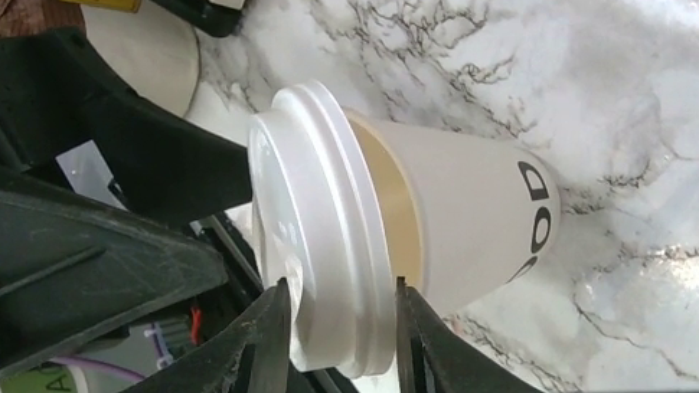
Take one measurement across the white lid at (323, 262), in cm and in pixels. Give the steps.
Physical span ≈ 8.5 cm
Edge pixels: (292, 88), (344, 373)
Span in the image = √((344 − 292)² + (373 − 88)²) = 290 px
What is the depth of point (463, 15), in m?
0.274
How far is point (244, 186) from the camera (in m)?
0.257
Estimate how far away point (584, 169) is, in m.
0.240
